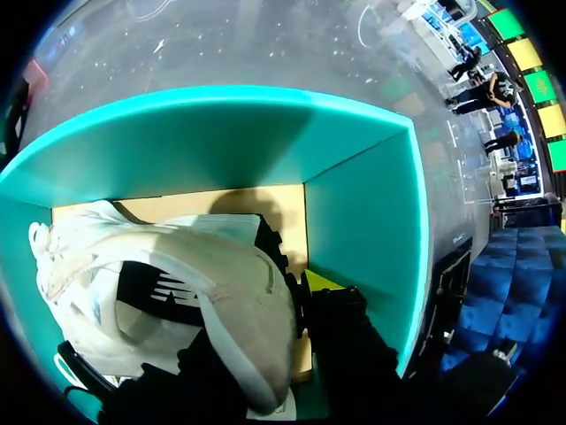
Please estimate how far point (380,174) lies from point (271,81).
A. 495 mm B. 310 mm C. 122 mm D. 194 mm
D
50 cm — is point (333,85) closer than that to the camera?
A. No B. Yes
B
